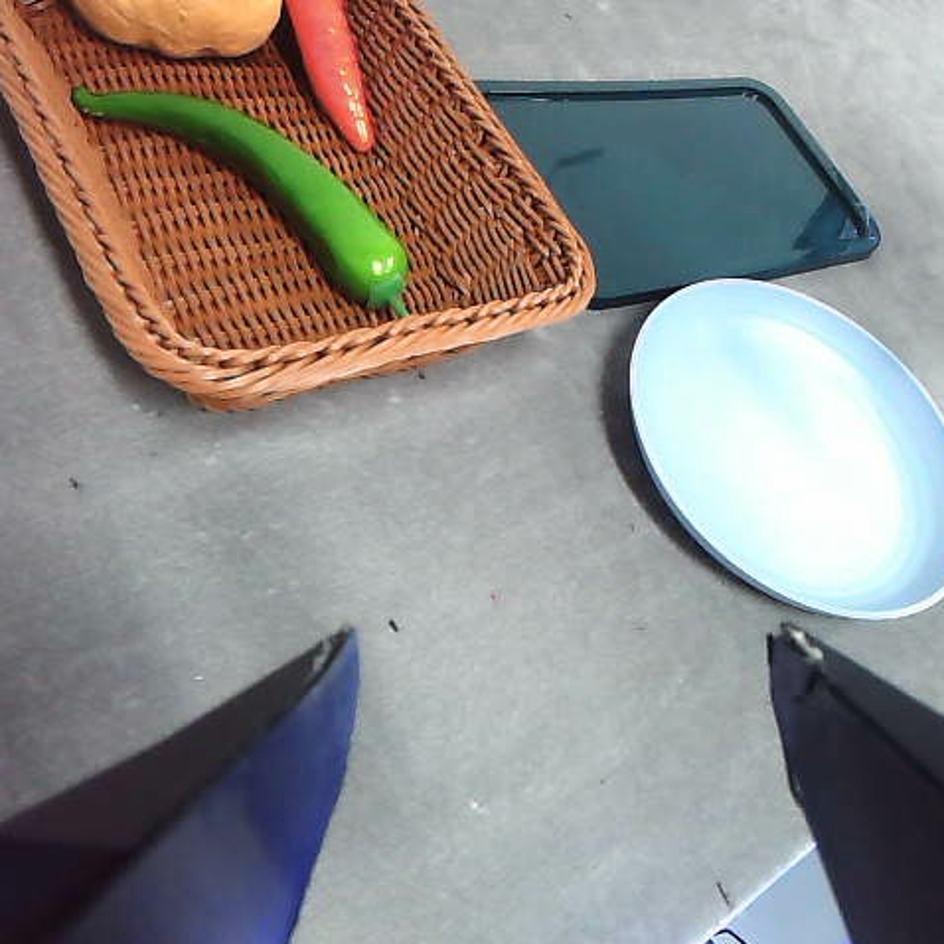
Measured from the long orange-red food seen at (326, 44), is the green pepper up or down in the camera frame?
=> Down.
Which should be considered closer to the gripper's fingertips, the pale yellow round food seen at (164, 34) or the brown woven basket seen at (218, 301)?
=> The brown woven basket.
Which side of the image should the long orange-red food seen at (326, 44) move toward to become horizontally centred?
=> Right.
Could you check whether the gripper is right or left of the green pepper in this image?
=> Right.
